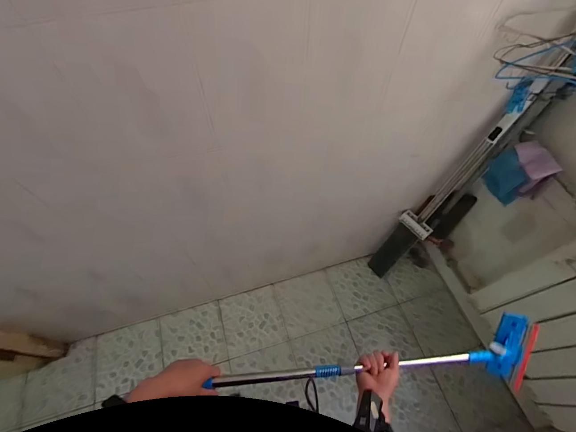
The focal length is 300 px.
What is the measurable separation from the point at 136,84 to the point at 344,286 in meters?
1.33

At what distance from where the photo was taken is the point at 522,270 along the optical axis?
3.489ft

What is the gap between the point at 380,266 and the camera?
62.46 inches

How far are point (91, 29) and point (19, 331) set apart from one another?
1.25 metres

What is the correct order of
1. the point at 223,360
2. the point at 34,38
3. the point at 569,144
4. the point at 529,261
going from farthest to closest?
the point at 223,360 > the point at 529,261 > the point at 569,144 > the point at 34,38

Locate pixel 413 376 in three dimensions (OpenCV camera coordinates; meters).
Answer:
(0.626, 0.800, 1.482)

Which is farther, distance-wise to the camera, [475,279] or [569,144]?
[475,279]

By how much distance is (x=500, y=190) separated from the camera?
3.274 feet

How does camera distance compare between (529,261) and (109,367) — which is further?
(109,367)

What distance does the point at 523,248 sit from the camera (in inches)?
41.63

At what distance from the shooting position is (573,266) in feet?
2.84

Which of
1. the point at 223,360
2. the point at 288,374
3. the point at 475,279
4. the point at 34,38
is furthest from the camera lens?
the point at 223,360

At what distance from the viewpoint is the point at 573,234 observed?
86.7 cm

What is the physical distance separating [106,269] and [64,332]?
669 millimetres

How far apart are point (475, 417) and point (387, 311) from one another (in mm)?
580

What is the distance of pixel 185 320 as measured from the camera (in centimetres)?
152.3

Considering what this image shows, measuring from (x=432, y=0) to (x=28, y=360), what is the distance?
2043mm

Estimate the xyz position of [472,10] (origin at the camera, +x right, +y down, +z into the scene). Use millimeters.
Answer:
(389, -433, 628)

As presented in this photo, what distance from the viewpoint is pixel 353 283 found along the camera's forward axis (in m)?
1.62

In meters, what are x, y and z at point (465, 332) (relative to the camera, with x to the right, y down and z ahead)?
(0.867, 0.572, 1.451)

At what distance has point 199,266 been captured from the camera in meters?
1.09

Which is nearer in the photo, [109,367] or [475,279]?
[475,279]

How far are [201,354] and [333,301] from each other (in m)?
0.72
